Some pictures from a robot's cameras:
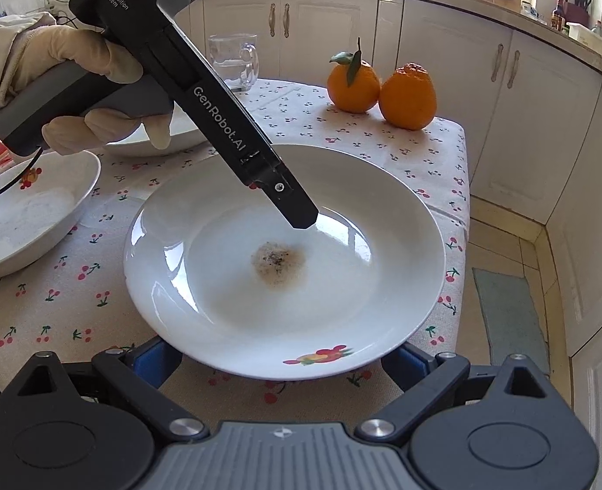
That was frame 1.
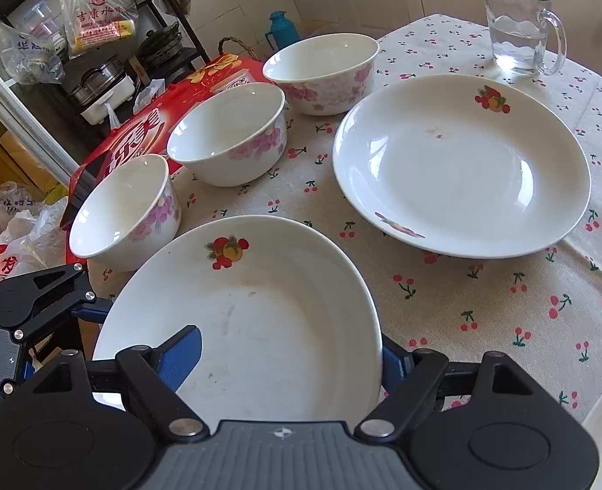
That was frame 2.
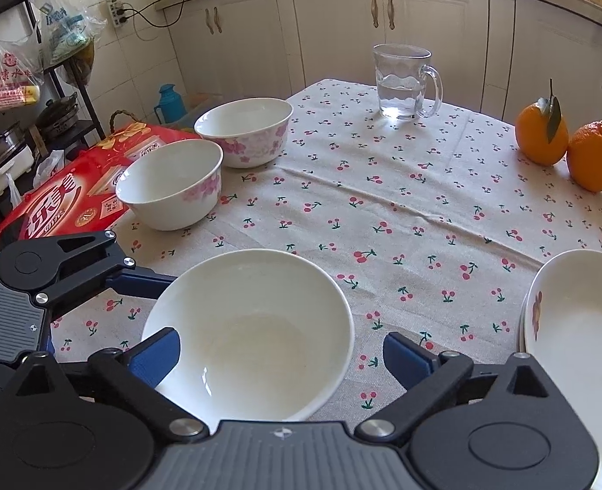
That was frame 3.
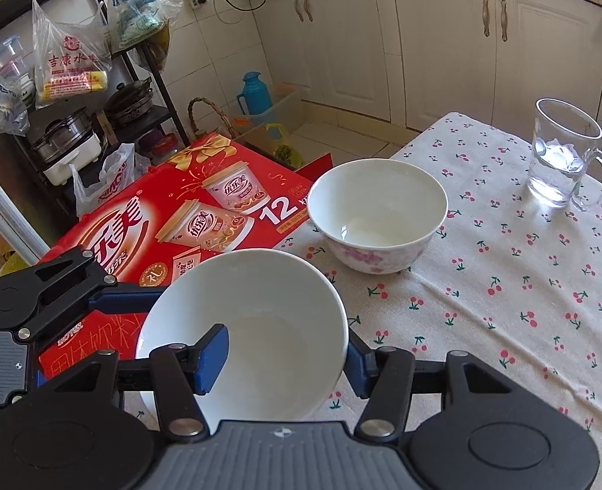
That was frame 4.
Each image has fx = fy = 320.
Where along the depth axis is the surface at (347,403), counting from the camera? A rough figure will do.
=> 20 cm.
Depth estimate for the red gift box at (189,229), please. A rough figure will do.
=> 40 cm.
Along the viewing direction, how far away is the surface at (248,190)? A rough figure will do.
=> 43 cm.
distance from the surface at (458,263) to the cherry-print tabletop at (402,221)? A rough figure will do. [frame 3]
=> 6 cm.
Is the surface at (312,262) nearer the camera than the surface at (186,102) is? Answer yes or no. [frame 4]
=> Yes.
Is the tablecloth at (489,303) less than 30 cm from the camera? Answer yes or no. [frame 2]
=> Yes.
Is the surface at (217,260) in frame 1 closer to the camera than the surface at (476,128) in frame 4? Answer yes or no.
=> Yes.
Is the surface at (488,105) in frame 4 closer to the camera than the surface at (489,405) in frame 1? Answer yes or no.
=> No.
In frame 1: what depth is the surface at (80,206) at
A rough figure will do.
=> 20 cm.
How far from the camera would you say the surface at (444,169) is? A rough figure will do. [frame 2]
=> 22 cm.
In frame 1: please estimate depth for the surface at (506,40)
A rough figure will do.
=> 75 cm.
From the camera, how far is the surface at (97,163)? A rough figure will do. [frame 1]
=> 24 cm.
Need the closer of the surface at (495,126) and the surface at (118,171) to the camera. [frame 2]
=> The surface at (495,126).
